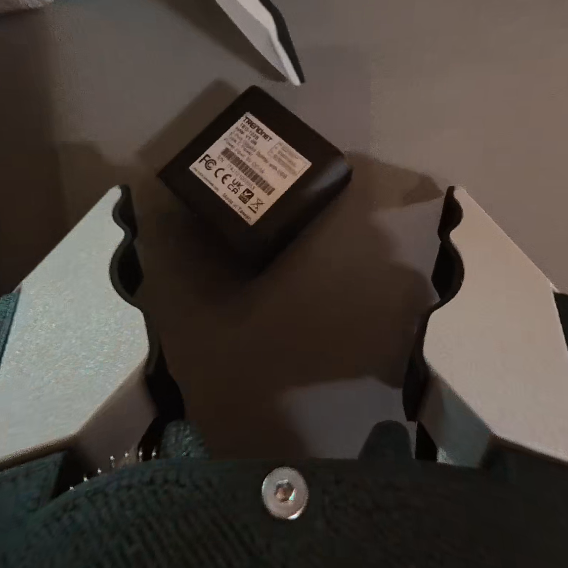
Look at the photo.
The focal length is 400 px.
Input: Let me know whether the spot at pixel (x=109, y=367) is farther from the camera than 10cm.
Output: No
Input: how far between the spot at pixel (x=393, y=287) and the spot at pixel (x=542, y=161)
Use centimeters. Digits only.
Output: 7.6
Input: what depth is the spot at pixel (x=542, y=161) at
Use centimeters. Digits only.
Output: 14.5
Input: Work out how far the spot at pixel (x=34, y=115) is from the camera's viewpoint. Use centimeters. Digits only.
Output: 17.2
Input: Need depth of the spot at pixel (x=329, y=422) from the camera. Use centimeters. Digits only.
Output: 14.2
